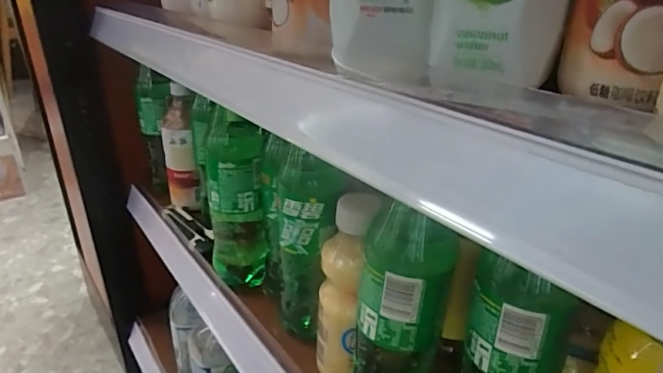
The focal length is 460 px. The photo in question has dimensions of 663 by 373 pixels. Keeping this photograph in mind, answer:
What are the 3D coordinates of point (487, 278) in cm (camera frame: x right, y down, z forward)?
(9.3, 5.5, 27.3)

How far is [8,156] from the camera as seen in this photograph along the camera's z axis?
183.1 centimetres

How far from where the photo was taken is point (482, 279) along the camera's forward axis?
0.28 metres

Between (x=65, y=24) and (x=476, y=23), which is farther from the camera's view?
(x=65, y=24)

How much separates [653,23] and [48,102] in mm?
961

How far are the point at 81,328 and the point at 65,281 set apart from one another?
26.9 centimetres

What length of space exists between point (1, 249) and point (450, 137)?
5.686 ft

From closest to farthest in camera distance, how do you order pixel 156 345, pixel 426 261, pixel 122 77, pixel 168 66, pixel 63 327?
pixel 426 261 < pixel 168 66 < pixel 122 77 < pixel 156 345 < pixel 63 327

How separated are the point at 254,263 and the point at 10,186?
182.3 centimetres

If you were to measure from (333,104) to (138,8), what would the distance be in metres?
0.40

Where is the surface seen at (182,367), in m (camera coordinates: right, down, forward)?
(-0.216, 0.261, 0.663)

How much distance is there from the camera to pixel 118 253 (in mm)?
883

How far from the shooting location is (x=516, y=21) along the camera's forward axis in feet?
0.63

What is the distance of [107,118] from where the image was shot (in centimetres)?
77.2

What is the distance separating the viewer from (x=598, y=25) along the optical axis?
18.1cm

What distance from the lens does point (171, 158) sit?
26.12 inches

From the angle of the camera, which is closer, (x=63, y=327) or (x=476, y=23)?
(x=476, y=23)

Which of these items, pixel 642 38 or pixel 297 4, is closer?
pixel 642 38

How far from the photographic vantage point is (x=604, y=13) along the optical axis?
0.18 metres

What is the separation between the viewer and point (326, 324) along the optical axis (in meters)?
0.38

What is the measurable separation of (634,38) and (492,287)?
154 mm

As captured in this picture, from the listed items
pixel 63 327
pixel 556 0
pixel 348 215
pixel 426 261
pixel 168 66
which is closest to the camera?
pixel 556 0

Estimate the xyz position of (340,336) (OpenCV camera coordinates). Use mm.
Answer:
(7, 123, 377)
